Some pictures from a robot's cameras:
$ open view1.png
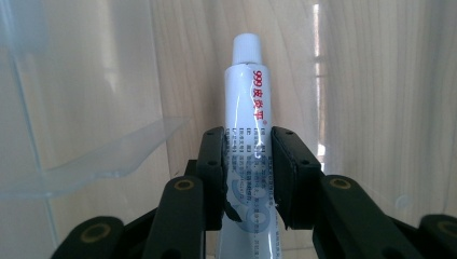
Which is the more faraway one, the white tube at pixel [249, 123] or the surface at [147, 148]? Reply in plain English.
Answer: Probably the surface at [147, 148].
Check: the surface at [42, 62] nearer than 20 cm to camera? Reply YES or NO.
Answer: YES
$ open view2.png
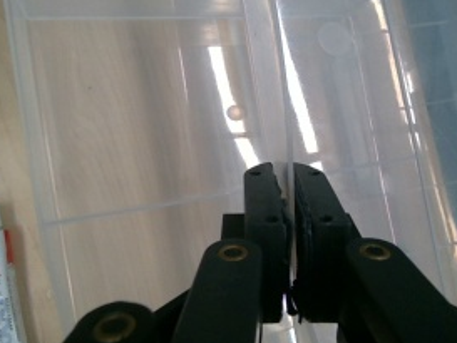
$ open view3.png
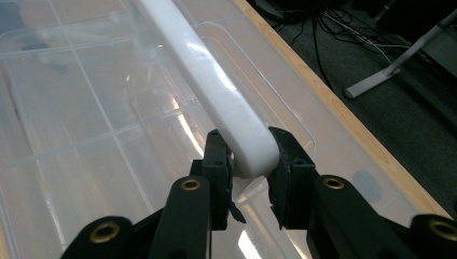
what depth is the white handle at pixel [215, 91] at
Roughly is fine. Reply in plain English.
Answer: 10 cm or so.
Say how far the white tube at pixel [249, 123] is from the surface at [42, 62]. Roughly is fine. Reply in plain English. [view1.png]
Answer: It's about 12 cm.
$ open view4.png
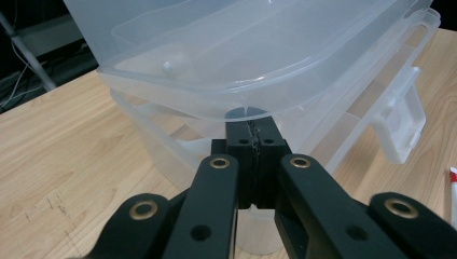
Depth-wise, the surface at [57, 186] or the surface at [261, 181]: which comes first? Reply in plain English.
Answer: Should be the surface at [261, 181].
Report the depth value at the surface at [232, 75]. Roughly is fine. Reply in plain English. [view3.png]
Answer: 40 cm from the camera.
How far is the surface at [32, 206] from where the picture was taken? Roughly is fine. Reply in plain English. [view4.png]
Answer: Approximately 24 cm.
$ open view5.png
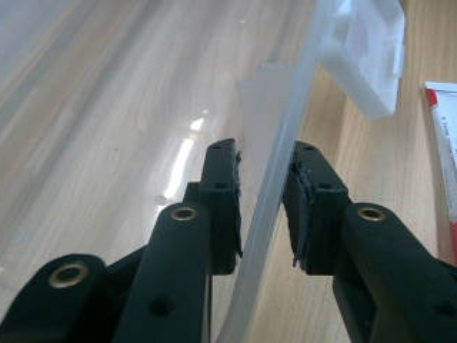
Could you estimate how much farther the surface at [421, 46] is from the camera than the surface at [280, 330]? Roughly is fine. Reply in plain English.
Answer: 7 cm.
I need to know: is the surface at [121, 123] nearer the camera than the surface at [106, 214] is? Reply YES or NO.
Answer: NO
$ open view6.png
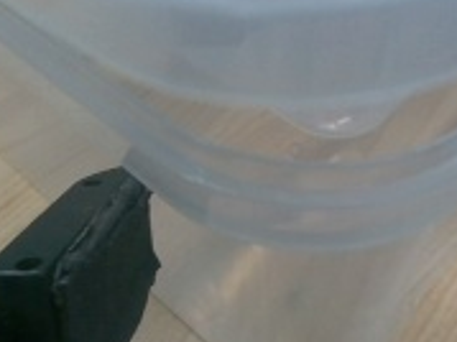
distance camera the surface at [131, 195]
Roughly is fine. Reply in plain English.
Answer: Approximately 10 cm.
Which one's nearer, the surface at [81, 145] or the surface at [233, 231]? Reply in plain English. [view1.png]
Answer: Should be the surface at [233, 231].
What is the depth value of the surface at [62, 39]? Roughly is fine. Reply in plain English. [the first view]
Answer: Somewhere near 13 cm.
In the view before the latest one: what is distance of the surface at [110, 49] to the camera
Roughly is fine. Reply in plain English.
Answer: Maybe 26 cm.
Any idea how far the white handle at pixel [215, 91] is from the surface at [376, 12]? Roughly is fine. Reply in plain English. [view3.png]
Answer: ~214 cm
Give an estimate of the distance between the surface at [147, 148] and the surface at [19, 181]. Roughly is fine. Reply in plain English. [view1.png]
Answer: approx 8 cm
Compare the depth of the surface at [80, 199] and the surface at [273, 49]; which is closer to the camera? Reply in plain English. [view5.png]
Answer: Should be the surface at [80, 199].
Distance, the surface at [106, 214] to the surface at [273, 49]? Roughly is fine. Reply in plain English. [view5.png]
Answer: Around 17 cm.
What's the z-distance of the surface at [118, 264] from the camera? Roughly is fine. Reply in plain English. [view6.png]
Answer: It's 9 cm away.
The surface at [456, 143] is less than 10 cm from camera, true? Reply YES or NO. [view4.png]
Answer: NO
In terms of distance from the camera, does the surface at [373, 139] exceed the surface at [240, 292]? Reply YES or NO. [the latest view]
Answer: YES
